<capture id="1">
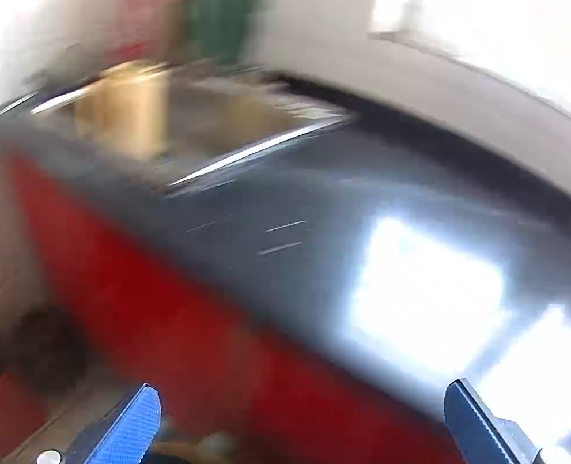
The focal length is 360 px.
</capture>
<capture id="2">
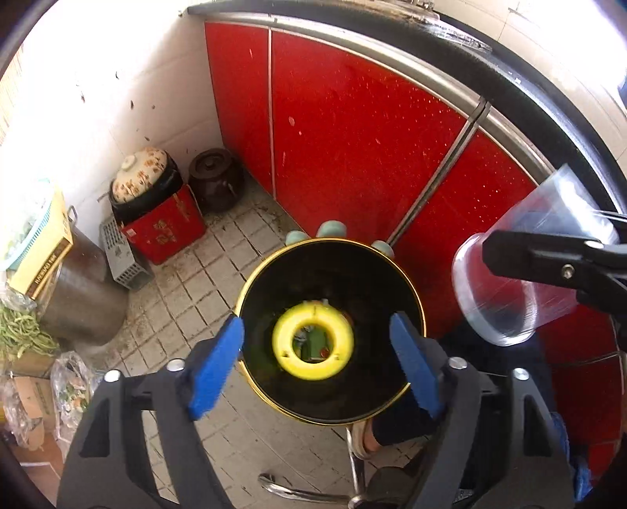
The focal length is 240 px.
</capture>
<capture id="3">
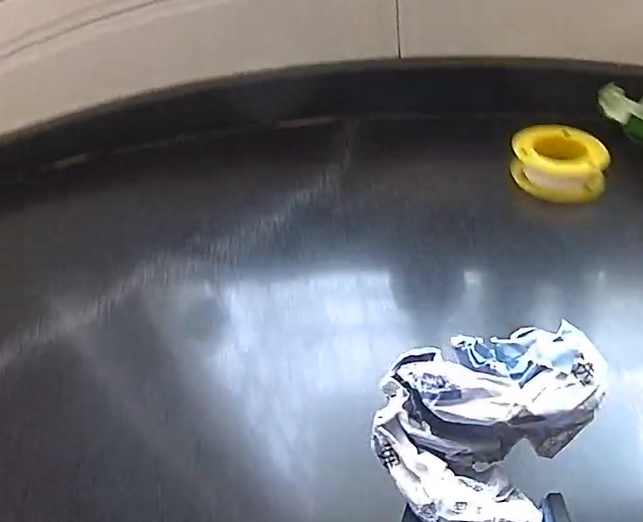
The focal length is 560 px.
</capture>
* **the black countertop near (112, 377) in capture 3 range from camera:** 24.9 centimeters
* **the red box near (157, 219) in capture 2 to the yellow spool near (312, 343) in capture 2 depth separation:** 17.8 centimeters
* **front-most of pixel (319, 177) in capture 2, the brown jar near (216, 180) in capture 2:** pixel (319, 177) in capture 2
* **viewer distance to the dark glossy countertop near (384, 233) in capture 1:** 32.6 centimeters
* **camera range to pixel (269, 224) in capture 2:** 90.3 centimeters
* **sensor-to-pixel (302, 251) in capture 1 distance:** 28.5 centimeters
